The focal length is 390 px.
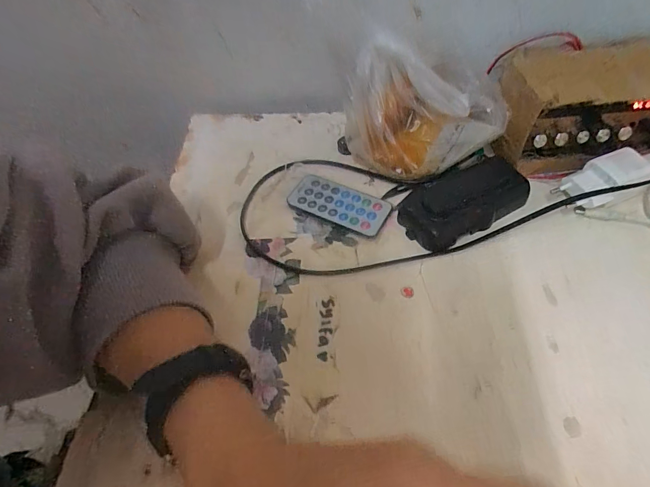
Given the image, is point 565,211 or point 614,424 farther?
point 565,211

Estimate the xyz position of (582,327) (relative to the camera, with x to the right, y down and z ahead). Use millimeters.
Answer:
(171, 56, 245)

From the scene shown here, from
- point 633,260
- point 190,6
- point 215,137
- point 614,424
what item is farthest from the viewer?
point 215,137

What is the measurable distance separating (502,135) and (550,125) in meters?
0.050

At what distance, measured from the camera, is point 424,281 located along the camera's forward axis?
10.88 inches

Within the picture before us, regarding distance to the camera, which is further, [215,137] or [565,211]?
[215,137]

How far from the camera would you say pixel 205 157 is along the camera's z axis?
382 millimetres

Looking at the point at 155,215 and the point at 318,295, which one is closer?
the point at 155,215

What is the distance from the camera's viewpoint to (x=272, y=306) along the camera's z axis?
28.0cm

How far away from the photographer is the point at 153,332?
211mm

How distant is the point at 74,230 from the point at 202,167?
17.1 centimetres

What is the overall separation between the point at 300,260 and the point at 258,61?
0.672 ft

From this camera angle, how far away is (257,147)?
379 mm

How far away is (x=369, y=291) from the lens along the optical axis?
10.90 inches

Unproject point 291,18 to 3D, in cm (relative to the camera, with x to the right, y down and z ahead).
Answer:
(-2.6, -17.7, 30.6)

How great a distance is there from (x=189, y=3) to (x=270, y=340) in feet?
0.895

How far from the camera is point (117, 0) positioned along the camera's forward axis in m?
0.330

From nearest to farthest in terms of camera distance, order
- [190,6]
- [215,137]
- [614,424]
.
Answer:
1. [614,424]
2. [190,6]
3. [215,137]

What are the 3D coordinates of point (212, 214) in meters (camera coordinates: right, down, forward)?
(-0.095, -0.025, 0.335)

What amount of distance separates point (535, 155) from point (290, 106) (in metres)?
0.251

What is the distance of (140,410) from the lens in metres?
0.238

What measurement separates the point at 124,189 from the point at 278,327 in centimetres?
13.0

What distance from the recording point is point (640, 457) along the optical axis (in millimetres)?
202
